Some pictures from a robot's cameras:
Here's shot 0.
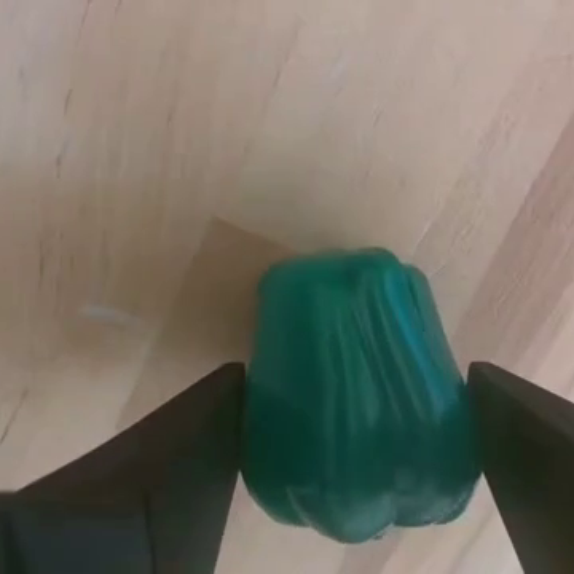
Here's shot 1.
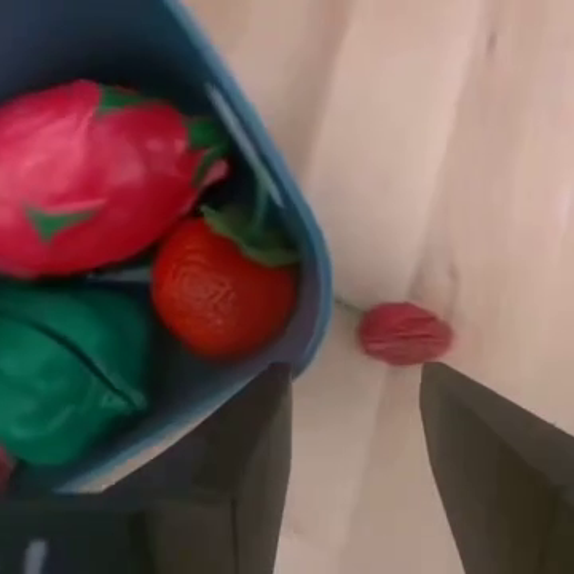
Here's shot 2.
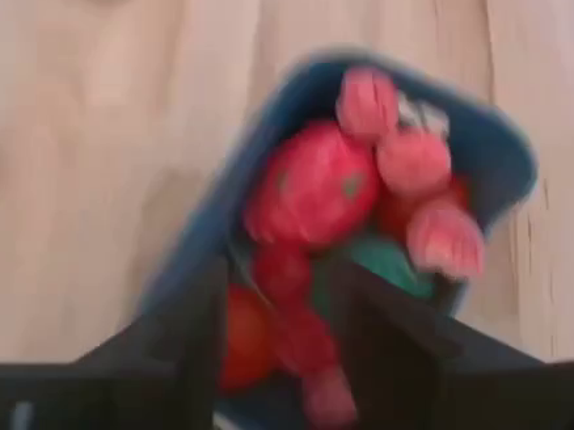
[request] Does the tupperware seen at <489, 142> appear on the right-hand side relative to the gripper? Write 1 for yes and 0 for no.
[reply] 1
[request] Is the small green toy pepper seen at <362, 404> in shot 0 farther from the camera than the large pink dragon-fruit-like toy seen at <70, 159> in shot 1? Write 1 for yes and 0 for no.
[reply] 0
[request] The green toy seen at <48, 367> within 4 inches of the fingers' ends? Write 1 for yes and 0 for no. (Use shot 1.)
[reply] 1
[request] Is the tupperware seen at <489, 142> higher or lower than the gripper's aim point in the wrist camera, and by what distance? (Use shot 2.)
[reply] 0.6 inches up
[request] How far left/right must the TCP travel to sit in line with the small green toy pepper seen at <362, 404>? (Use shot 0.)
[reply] 0.1 inches to the left
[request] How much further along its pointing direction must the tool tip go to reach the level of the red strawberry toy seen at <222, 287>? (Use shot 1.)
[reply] 1.3 inches
